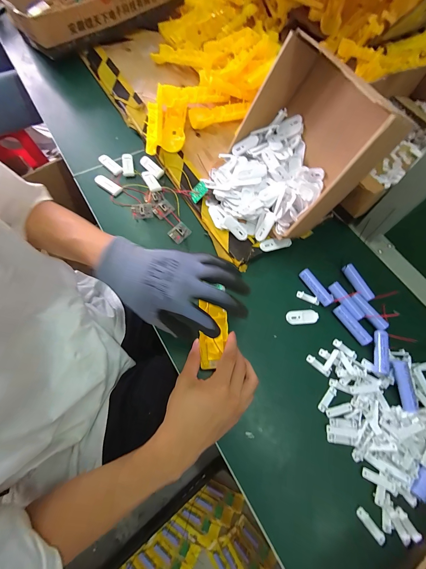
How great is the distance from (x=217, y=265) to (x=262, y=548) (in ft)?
3.236

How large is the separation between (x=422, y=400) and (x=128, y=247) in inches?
17.25

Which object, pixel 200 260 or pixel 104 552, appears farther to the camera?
pixel 104 552

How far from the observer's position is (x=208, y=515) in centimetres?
81.3

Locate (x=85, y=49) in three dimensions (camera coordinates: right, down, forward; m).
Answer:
(-0.325, -0.599, 0.632)

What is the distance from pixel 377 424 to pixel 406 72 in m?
0.708

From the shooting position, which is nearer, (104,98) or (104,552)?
(104,98)

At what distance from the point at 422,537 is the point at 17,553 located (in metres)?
0.421

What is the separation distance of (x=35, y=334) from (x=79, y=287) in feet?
0.446

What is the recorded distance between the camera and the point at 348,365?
35.2 centimetres

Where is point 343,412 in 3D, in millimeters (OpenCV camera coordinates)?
(175, 172, 333)

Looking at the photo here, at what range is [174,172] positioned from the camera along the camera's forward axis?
491 mm

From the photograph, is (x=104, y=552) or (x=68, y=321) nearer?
(x=68, y=321)

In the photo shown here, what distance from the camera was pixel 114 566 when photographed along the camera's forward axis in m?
0.753

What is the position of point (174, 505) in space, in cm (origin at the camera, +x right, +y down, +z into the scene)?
(-12.7, 73.1, 81.9)

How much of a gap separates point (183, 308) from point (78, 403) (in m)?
0.231

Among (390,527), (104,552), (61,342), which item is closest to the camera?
(390,527)

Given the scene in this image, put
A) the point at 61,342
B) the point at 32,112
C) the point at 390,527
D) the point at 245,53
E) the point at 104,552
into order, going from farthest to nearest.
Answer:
the point at 32,112, the point at 104,552, the point at 245,53, the point at 61,342, the point at 390,527

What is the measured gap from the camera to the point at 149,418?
379mm

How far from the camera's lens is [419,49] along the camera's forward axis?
651 millimetres

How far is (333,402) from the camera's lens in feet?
1.110

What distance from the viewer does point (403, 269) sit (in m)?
0.424

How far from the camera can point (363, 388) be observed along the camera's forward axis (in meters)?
0.341
